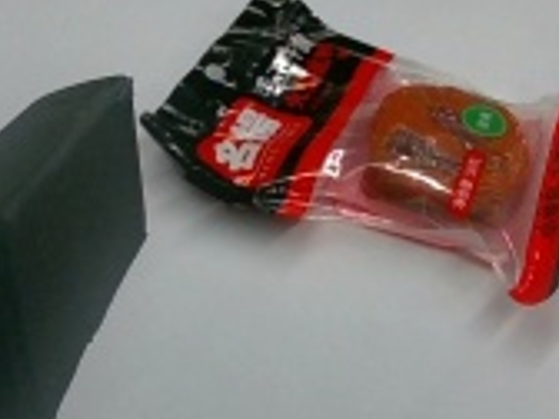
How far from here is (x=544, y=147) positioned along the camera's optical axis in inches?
10.29

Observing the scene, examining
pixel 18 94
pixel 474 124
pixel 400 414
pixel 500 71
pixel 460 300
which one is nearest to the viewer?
pixel 400 414

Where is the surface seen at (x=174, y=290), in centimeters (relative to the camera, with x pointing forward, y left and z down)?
(23.4, 3.2, 2.5)

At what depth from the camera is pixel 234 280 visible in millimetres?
237

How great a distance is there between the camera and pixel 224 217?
0.254 m

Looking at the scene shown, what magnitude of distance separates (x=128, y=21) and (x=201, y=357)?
0.174 meters

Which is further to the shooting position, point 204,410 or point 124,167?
point 204,410

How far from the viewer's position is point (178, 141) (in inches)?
10.06

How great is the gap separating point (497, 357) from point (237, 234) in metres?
0.094

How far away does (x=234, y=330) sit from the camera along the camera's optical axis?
22.5 cm

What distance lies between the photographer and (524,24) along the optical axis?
1.114 ft

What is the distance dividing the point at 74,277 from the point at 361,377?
14.4cm

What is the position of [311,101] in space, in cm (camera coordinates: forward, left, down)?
(28.3, -1.3, -4.3)

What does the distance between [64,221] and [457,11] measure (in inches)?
11.91

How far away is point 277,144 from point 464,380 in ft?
0.346

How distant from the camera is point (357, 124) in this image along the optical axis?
26.4 cm

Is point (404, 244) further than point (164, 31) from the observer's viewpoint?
No

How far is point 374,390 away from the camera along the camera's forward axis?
0.696 feet

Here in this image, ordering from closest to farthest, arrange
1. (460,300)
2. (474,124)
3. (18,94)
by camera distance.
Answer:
(460,300), (474,124), (18,94)

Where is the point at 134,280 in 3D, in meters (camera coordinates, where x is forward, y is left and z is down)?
(0.236, 0.045, 0.022)

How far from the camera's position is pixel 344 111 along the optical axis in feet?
0.890

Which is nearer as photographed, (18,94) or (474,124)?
(474,124)

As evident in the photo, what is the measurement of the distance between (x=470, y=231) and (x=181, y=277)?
0.309 feet
